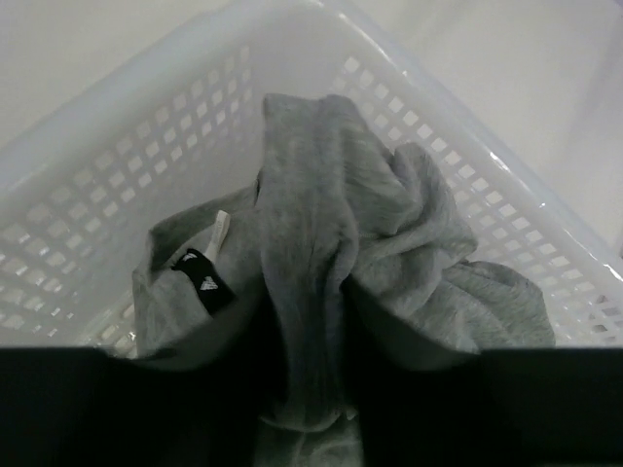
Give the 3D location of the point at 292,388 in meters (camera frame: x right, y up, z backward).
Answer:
(-0.006, -0.047, -0.116)

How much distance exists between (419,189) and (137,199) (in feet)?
0.441

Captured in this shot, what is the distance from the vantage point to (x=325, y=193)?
0.425ft

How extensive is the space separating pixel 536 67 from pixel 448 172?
0.261 m

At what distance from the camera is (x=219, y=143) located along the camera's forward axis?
215 mm

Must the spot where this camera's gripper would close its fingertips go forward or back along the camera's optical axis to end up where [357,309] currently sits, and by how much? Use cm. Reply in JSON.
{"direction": "back", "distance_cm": 4.2}

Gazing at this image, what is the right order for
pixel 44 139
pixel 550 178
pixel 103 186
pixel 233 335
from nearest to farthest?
pixel 233 335
pixel 44 139
pixel 103 186
pixel 550 178

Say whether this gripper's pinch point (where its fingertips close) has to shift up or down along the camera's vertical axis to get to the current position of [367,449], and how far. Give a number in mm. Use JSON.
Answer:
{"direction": "down", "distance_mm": 34}

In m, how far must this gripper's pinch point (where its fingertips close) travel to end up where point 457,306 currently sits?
0.067

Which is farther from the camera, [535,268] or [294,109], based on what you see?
[535,268]

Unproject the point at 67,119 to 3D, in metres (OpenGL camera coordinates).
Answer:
(-0.088, 0.042, -0.134)

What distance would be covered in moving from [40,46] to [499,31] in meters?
0.391

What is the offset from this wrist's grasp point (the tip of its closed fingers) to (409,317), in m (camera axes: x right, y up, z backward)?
(0.040, -0.013, -0.002)

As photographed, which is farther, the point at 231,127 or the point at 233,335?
the point at 231,127

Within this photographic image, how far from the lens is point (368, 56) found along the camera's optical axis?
0.617 feet

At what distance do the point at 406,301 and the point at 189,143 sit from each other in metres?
0.129

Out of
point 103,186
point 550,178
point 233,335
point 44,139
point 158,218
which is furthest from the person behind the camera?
point 550,178

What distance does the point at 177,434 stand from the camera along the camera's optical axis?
56 millimetres

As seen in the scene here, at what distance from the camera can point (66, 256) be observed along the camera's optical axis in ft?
0.545

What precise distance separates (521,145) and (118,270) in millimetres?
341

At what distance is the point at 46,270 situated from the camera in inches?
6.34

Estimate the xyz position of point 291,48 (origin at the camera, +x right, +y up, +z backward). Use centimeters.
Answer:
(-1.1, 9.6, -19.3)

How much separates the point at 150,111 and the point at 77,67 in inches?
5.51

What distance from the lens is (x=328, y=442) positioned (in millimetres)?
131

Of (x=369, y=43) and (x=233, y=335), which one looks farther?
(x=369, y=43)

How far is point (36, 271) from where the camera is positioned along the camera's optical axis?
0.513 ft

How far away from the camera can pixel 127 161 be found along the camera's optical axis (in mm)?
161
